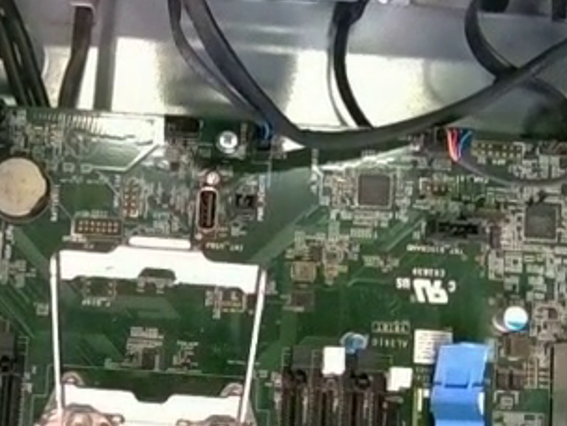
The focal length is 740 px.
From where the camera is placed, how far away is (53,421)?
23.2cm

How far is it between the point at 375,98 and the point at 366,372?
0.105 m

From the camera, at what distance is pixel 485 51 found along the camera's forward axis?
0.267 meters

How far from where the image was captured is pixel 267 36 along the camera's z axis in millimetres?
288

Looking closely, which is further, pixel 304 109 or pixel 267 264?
pixel 304 109

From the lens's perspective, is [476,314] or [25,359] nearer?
[25,359]

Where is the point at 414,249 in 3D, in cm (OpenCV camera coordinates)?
(4.4, 1.3, 26.5)

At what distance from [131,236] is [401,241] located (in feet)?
0.305

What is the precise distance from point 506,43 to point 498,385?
5.03 inches

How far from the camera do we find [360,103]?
28.6 centimetres

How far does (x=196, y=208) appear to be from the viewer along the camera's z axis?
0.255 meters

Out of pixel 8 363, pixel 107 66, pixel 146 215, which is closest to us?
pixel 8 363

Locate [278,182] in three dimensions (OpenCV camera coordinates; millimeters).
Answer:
(-2, -10, 263)

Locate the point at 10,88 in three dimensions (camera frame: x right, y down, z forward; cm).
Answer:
(-10.0, -4.6, 26.7)

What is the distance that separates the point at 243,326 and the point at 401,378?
0.178 ft

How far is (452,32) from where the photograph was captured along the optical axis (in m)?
0.299

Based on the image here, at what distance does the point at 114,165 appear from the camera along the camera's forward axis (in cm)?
25.5

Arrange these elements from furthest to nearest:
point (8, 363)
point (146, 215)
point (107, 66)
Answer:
point (107, 66) > point (146, 215) > point (8, 363)

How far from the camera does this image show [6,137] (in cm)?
25.1

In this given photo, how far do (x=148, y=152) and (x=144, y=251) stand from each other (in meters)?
0.035

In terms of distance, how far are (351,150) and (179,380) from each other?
9.9cm

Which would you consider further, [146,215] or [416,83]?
[416,83]

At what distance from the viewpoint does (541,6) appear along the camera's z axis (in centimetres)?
30.7
